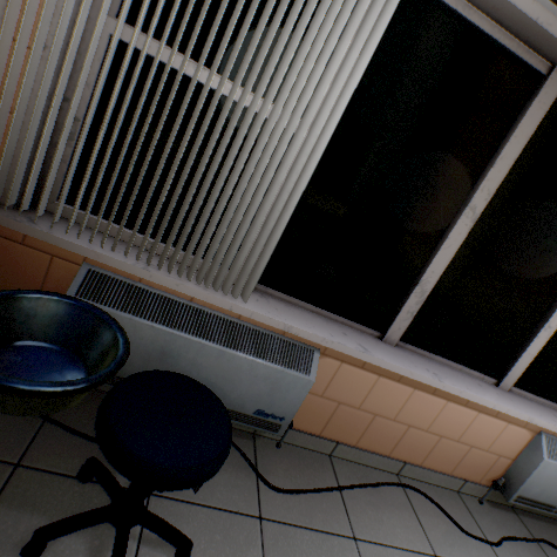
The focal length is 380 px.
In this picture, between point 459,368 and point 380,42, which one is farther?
point 459,368

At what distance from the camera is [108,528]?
1396 mm

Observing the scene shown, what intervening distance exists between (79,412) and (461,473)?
2356 millimetres

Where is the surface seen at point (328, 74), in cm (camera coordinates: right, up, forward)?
(19, 78, 139)

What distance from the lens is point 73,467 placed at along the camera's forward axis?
1.53m

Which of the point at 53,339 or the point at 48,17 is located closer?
the point at 53,339

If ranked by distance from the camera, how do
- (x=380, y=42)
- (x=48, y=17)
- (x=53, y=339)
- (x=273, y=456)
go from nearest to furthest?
(x=53, y=339), (x=48, y=17), (x=380, y=42), (x=273, y=456)

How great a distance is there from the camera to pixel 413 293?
211cm

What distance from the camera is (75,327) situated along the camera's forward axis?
42.8 inches

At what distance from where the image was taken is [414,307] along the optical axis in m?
2.15

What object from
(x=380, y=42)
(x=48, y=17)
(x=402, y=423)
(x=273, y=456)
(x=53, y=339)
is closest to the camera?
(x=53, y=339)

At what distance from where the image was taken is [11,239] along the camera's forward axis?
160 cm

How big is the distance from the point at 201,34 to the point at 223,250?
92 cm

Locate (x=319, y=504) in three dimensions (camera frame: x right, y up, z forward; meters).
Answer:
(0.21, -1.13, 1.93)

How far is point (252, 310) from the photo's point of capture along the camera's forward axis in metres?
1.77

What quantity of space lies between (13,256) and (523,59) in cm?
249

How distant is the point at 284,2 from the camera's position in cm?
128

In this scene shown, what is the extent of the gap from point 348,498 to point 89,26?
2.50 metres

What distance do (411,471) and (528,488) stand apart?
30.1 inches

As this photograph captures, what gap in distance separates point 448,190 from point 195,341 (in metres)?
1.50

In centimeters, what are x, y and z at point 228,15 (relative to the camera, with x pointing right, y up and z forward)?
(-21, 110, 153)

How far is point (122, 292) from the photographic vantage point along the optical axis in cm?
168

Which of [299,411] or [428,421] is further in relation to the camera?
[428,421]
